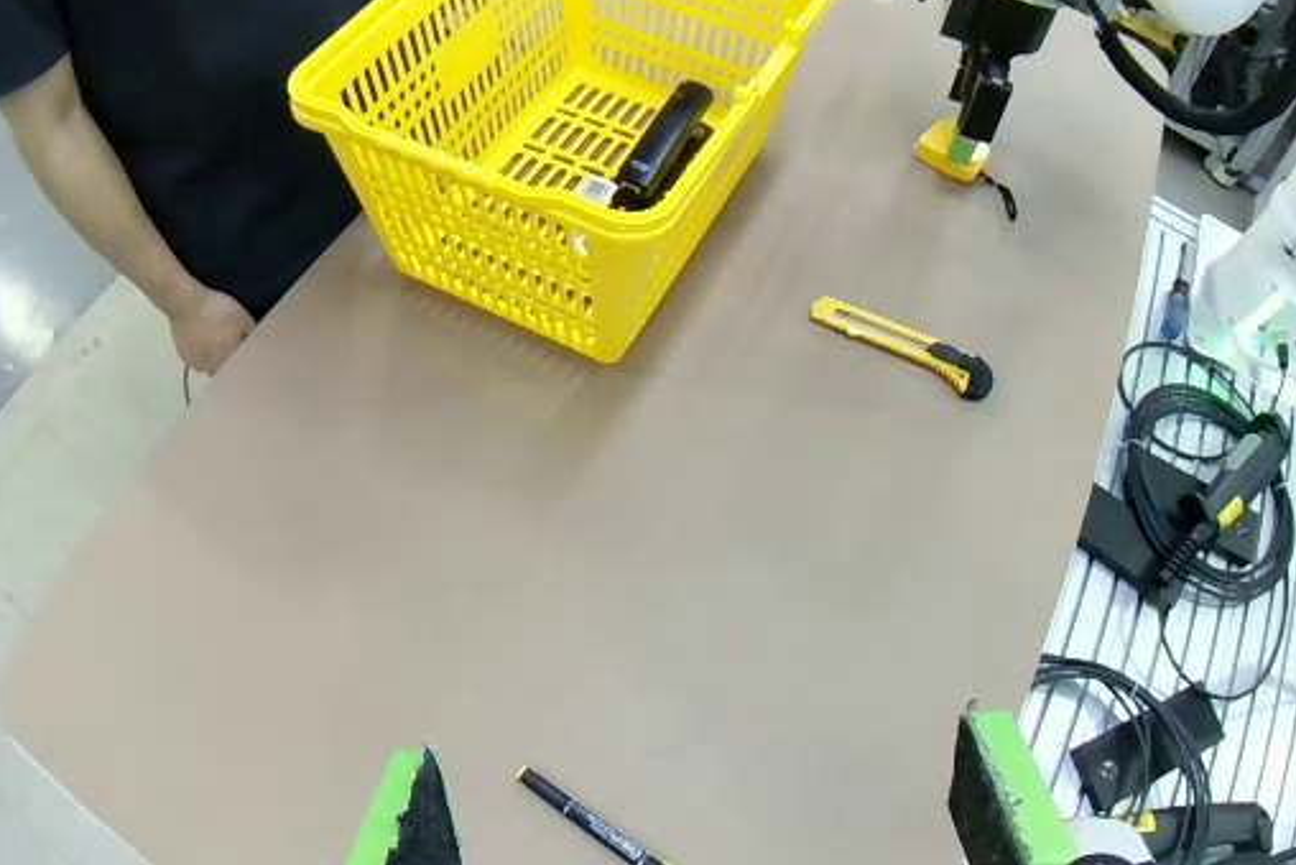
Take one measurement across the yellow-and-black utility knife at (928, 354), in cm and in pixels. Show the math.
Actual size ≈ 14.6 cm
Opposite edges: (816, 298), (992, 387)
Apparent size = √((992 - 816)² + (387 - 298)²) = 197 px
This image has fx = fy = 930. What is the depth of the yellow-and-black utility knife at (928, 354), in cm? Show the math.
Depth = focal length × actual size / apparent size = 930 × 14.6 / 197 = 68.9 cm
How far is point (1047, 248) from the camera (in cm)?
72.8
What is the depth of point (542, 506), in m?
0.588
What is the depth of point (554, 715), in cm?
52.7
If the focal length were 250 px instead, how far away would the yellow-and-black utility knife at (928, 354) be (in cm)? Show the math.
Depth = focal length × actual size / apparent size = 250 × 14.6 / 197 = 18.5 cm
